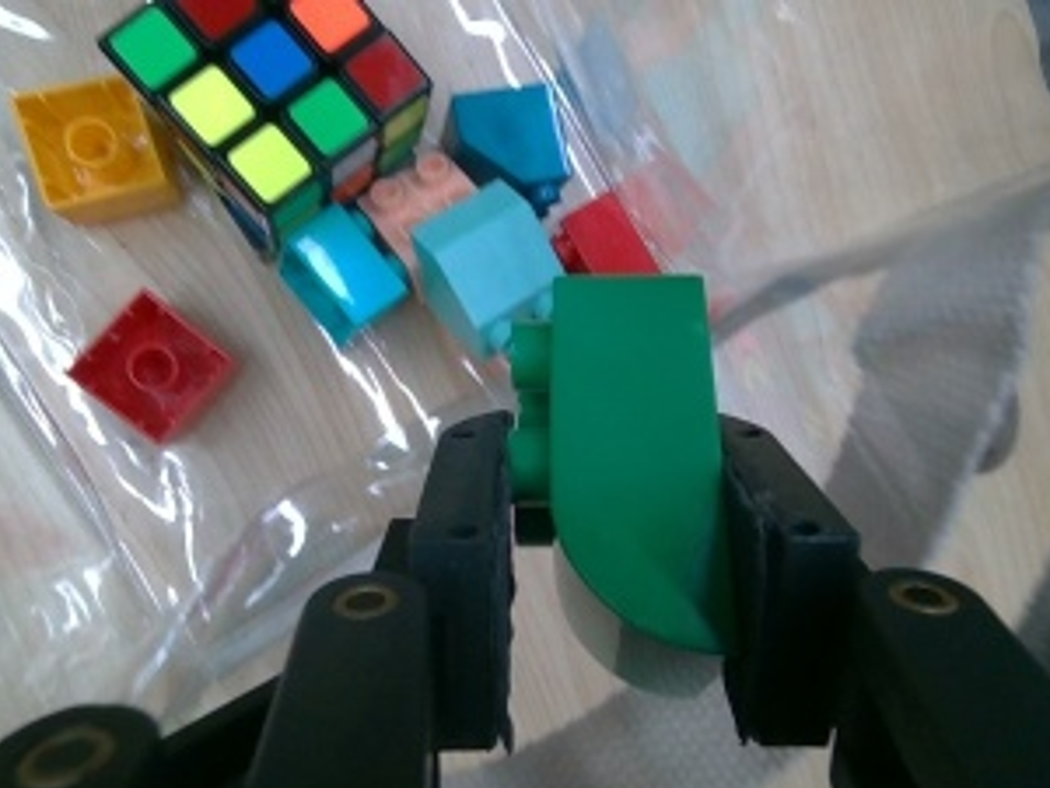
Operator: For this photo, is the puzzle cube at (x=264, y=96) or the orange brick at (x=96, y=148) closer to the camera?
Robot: The puzzle cube is closer.
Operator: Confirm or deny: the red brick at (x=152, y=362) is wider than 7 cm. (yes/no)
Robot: No
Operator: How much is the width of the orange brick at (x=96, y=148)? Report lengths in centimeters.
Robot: I'd say 3.3 cm.
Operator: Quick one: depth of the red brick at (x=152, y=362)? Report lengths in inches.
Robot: Roughly 8.4 in from the viewpoint.
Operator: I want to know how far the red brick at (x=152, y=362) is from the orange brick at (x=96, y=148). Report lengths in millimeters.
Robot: It's about 61 mm.
